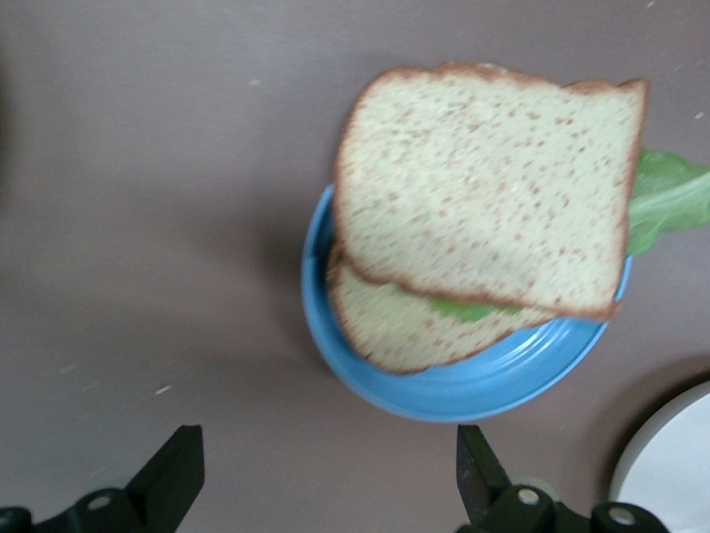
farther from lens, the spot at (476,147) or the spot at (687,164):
spot at (687,164)
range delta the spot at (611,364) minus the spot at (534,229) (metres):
0.092
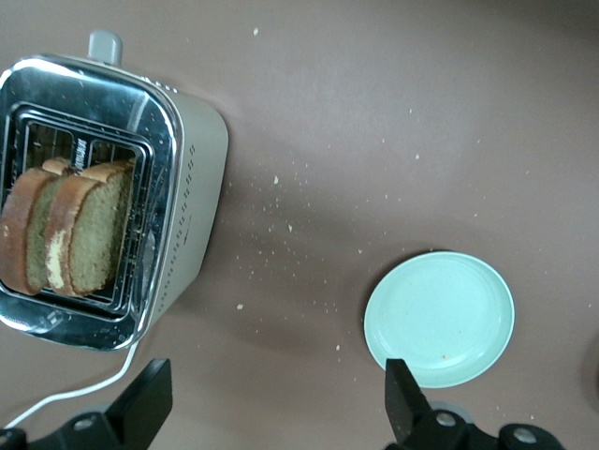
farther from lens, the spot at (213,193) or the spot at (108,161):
spot at (213,193)
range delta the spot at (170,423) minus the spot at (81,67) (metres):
0.290
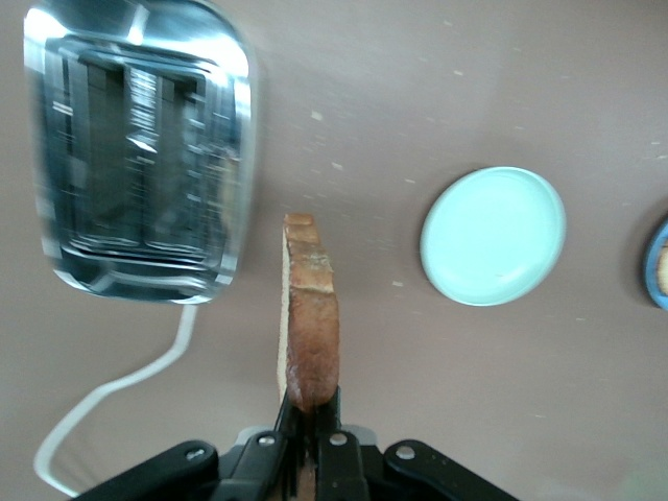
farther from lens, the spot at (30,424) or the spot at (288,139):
spot at (30,424)
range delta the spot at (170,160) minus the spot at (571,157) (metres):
-0.210
